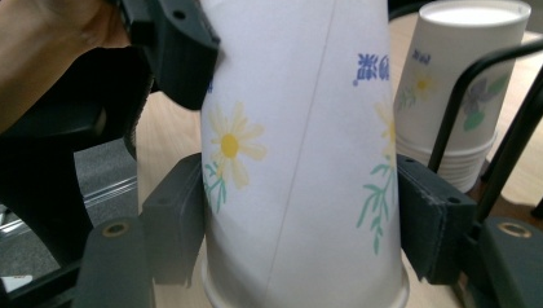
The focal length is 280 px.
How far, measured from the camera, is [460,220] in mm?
61

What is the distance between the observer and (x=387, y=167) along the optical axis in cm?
6.2

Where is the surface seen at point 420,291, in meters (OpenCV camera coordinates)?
(0.094, 0.086, 0.175)

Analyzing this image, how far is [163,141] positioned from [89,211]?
1109 millimetres

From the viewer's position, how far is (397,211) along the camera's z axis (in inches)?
2.64

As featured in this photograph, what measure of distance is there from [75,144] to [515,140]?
1.244 ft

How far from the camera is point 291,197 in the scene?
5.7 centimetres

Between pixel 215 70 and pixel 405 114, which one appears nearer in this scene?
pixel 215 70

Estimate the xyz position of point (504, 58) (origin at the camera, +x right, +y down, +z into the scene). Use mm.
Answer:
(109, -45, 131)

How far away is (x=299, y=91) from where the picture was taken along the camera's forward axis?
55 mm

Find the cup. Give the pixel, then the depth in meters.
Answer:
[301,159], 0.056 meters

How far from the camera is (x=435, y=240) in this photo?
62 millimetres

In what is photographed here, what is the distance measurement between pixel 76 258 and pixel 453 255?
507mm

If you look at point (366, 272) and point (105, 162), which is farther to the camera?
point (105, 162)

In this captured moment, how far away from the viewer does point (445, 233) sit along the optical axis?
0.06 meters

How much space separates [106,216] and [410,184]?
53.03 inches

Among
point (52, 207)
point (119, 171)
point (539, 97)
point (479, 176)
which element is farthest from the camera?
point (119, 171)

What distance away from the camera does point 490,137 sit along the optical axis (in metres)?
0.18
